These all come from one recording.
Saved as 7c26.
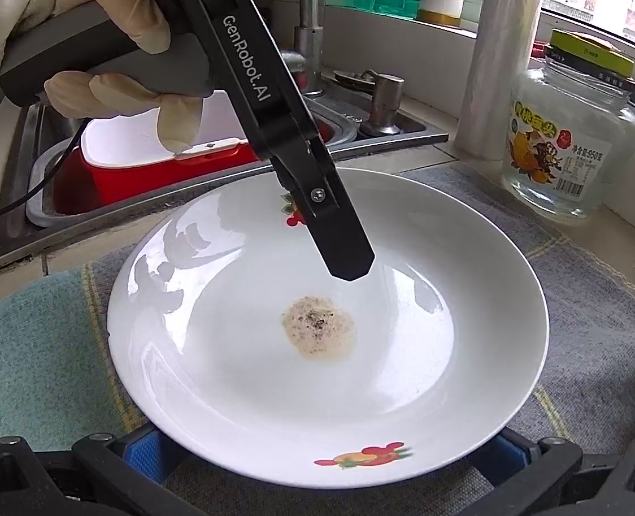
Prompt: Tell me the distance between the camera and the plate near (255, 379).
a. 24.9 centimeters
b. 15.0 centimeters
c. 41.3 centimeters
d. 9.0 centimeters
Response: b

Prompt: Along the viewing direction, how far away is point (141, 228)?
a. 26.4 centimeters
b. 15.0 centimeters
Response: a

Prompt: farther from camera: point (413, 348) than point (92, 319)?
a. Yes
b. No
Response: b

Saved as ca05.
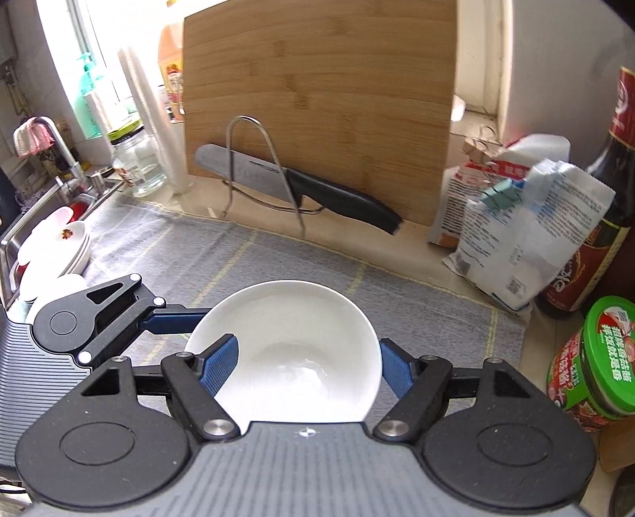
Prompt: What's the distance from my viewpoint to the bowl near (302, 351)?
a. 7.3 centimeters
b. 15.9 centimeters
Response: b

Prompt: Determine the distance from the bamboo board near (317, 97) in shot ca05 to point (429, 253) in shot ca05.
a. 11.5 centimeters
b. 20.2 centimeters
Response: b

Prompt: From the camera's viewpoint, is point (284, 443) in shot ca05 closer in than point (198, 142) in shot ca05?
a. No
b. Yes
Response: b

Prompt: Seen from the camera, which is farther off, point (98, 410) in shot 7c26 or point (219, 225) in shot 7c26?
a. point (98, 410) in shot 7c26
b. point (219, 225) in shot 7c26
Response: b

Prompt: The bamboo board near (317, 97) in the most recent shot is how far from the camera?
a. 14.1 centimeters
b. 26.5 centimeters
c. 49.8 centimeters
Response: b

